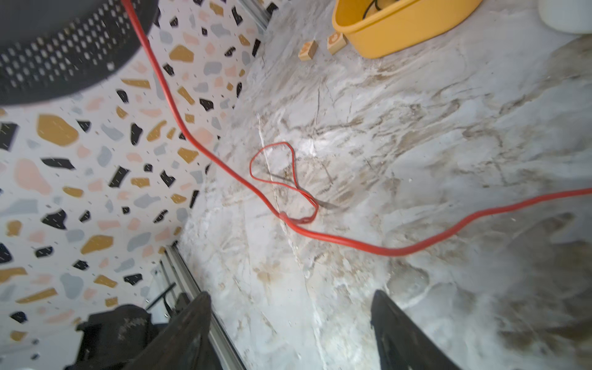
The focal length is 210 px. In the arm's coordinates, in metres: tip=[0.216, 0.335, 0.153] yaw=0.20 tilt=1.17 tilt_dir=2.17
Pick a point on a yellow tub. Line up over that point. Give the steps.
Yellow tub: at (412, 21)
Spot straight below the gripper: (396, 308)
Gap right in the image ≈ 0.099 m
Gap up in the image ≈ 0.245 m
Image right, in the arm's axes = (cos(yaw), sin(yaw)) = (cos(0.20), sin(0.20)) = (0.980, 0.199)
Image up, in the arm's axes = (-sin(yaw), cos(yaw)) = (-0.199, 0.980)
Move = gap right × image right + gap up × image up = 0.099 × (0.980, 0.199) + 0.245 × (-0.199, 0.980) = (0.048, 0.260) m
Target = tip + move = (0.216, 0.335) + (0.048, 0.260) = (0.264, 0.595) m
Distance to move = √(0.048² + 0.260²) = 0.264 m
Lined up to begin with (within 0.02 m)? 0.264 ≥ 0.02, so no
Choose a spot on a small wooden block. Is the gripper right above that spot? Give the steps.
Small wooden block: at (309, 48)
Spot straight below the gripper: (396, 308)
Gap right in the image ≈ -0.043 m
Gap up in the image ≈ 0.406 m
Image right, in the arm's axes = (cos(yaw), sin(yaw)) = (cos(0.20), sin(0.20)) = (0.980, 0.199)
Image up, in the arm's axes = (-sin(yaw), cos(yaw)) = (-0.199, 0.980)
Move = gap right × image right + gap up × image up = -0.043 × (0.980, 0.199) + 0.406 × (-0.199, 0.980) = (-0.123, 0.389) m
Target = tip + move = (0.216, 0.335) + (-0.123, 0.389) = (0.093, 0.724) m
Distance to move = √((-0.123)² + 0.389²) = 0.408 m
Lined up (within 0.02 m)? 0.408 ≥ 0.02, so no
